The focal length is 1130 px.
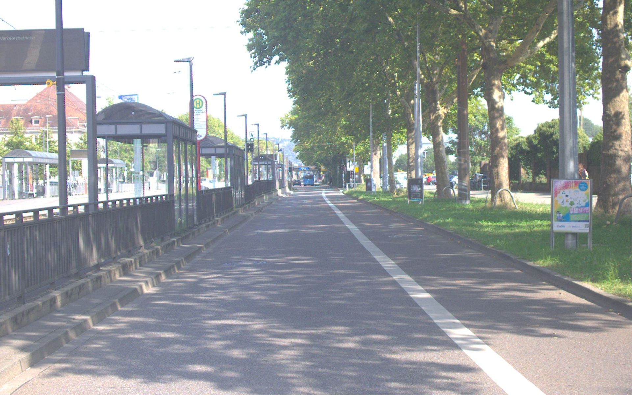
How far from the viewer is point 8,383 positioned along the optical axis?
27.6 feet

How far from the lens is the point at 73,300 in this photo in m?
13.0

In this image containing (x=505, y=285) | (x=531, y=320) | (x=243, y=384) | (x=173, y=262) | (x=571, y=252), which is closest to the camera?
(x=243, y=384)

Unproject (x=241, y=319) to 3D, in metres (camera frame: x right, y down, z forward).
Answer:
(-0.77, 1.33, 11.97)

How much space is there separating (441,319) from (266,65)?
1048 inches

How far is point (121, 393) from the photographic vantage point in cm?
796

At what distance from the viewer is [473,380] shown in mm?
8269

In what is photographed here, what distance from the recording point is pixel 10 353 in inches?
367

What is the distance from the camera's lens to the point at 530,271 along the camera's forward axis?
16548mm

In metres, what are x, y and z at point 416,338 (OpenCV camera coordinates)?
(0.96, 1.34, 10.51)

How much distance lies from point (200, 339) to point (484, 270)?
7.23 metres

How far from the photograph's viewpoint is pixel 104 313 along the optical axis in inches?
482

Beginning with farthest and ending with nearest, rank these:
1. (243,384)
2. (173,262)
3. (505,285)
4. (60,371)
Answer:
(173,262) → (505,285) → (60,371) → (243,384)

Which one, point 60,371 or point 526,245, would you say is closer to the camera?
point 60,371

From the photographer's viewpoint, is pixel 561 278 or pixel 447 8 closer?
pixel 561 278

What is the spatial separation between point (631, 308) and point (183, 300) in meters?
5.61

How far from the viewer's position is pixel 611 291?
42.5 ft

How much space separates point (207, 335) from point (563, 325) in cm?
349

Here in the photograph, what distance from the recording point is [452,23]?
4399 cm

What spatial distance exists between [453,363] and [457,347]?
2.85 feet

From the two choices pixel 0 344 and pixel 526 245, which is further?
pixel 526 245

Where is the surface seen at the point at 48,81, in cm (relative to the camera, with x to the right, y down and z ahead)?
(-385, -161, 1637)

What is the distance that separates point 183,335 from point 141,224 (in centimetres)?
826
